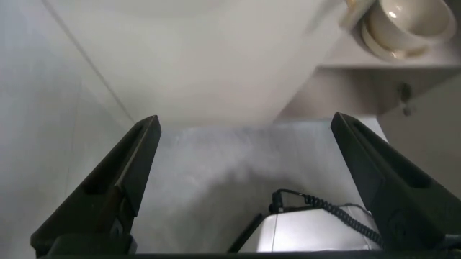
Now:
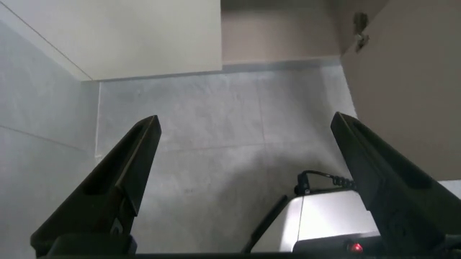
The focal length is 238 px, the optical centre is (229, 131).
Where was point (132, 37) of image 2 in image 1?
[206, 103]
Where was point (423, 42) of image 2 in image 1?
out of view
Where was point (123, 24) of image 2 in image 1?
[206, 94]
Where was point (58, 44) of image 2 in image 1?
[130, 107]
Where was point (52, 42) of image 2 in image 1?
[125, 106]
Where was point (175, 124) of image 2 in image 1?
[217, 175]
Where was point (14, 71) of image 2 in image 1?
[91, 141]
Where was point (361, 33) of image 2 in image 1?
[406, 102]
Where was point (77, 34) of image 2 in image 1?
[156, 100]
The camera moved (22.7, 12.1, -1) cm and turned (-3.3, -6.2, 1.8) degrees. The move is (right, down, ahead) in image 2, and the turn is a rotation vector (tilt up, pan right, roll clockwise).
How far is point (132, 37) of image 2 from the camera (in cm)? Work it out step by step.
In image 1: (206, 103)
Lens distortion: small
Corrected for the turn = (206, 103) rotated by (3.3, 6.2, -1.8) degrees = (231, 89)
Disparity in x = 231 - 132 = 99 px
Pixels from centre = 231 - 229 = 2 px
Depth = (focal length * move right - pixels from centre * move ahead) / disparity = (238 * 22.7 - 2 * (-1)) / 99 = (5402.6 - (-2)) / 99 = 5404.6 / 99 = 54.6 cm
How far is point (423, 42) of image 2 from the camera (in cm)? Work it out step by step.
In image 1: out of view, so can't triangulate
Estimated depth: about 46.8 cm
